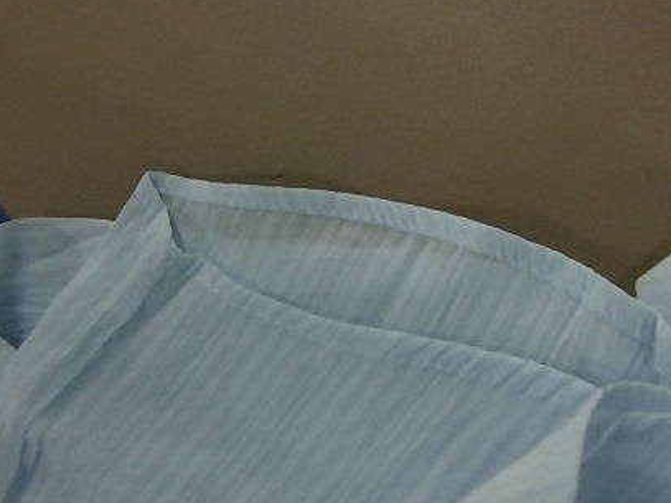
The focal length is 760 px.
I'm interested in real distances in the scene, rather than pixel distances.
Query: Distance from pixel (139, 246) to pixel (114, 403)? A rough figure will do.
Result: 5cm
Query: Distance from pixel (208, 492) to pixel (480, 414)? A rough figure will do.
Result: 9cm
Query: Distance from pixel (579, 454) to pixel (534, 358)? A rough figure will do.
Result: 3cm
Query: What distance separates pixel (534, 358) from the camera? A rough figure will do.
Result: 21cm
